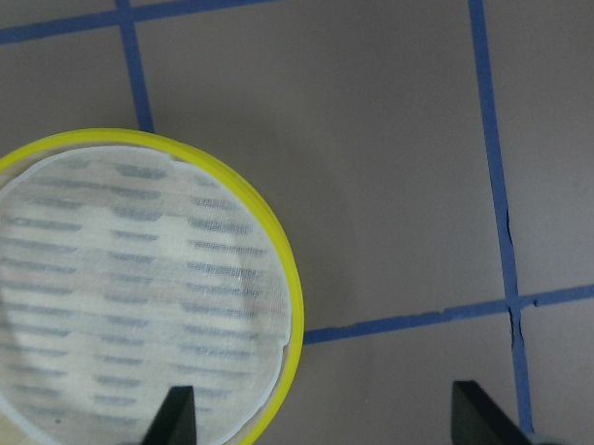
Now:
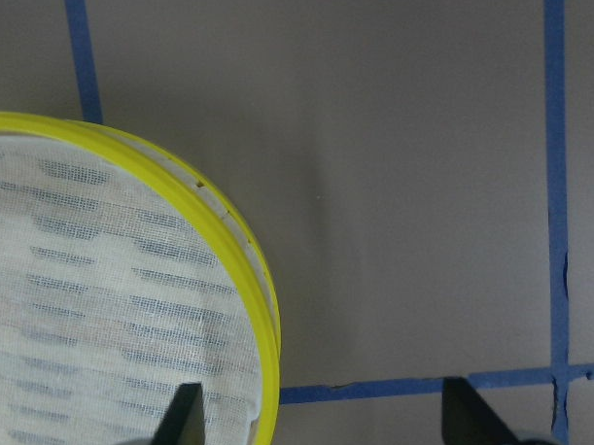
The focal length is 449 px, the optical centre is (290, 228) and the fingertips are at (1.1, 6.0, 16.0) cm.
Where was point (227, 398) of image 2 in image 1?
[262, 335]
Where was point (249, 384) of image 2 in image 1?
[278, 322]
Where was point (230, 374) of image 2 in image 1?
[264, 316]
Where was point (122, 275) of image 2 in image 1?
[179, 246]
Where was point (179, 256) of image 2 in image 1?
[221, 229]
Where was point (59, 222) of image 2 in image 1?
[132, 210]
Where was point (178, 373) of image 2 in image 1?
[224, 319]
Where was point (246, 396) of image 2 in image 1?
[277, 332]
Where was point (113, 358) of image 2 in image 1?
[175, 310]
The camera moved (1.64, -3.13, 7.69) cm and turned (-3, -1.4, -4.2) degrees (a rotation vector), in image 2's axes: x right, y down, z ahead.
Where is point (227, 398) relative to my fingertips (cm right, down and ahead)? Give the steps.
Same point in image 1: (262, 335)
Lens distortion: small
Corrected for the turn = (262, 335) rotated by (3, 1.4, 4.2) degrees = (266, 308)
Parallax in y = 308 - 398 = -90 px
Pixels from centre = 308 - 228 = 80 px
Depth = (focal length × move down - pixels from centre × move ahead) / parallax = (449 × (-3.13) - 80 × 7.69) / (-90) = (-1405.37 - 615.2) / (-90) = -2020.57 / (-90) = 22.5 cm
Right of the camera = (x - centre x) × depth / focal length = (227 - 290) × 22.5 / 449 = -3.2 cm
Down from the camera = (y - centre y) × depth / focal length = (398 - 228) × 22.5 / 449 = 8.5 cm
Offset = (right, down, depth) - fingertips = (-3.2, 8.5, 22.5) - (1.1, 6.0, 16.0) = (-4.3, 2.5, 6.5) cm
If I closed now, would that point be between the fingertips? no
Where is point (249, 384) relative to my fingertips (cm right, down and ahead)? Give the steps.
Same point in image 1: (278, 322)
Lens distortion: small
Corrected for the turn = (278, 322) rotated by (3, 1.4, 4.2) degrees = (283, 297)
Parallax in y = 297 - 384 = -87 px
Pixels from centre = 297 - 228 = 69 px
Depth = (focal length × move down - pixels from centre × move ahead) / parallax = (449 × (-3.13) - 69 × 7.69) / (-87) = (-1405.37 - 530.61) / (-87) = -1935.98 / (-87) = 22.3 cm
Right of the camera = (x - centre x) × depth / focal length = (249 - 290) × 22.3 / 449 = -2.0 cm
Down from the camera = (y - centre y) × depth / focal length = (384 - 228) × 22.3 / 449 = 7.7 cm
Offset = (right, down, depth) - fingertips = (-2.0, 7.7, 22.3) - (1.1, 6.0, 16.0) = (-3.1, 1.7, 6.3) cm
If I closed now, would that point be between the fingertips? no
